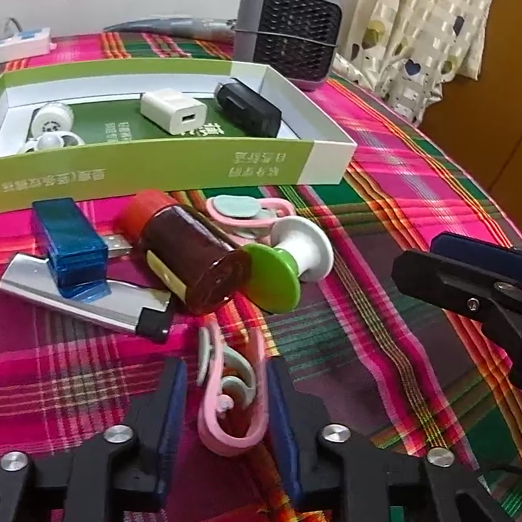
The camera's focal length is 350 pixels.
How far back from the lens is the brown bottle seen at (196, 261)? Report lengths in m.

0.129 m

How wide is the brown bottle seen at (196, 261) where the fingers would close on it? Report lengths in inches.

1.2 in

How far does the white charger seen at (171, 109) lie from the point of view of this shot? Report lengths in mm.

219 mm

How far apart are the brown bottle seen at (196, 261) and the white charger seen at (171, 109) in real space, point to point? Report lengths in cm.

14.3 cm

